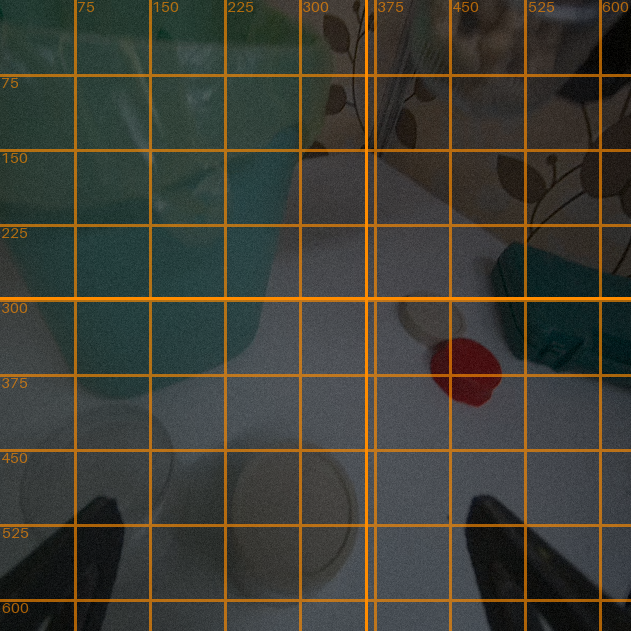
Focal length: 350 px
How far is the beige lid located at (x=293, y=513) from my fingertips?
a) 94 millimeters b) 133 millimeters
b)

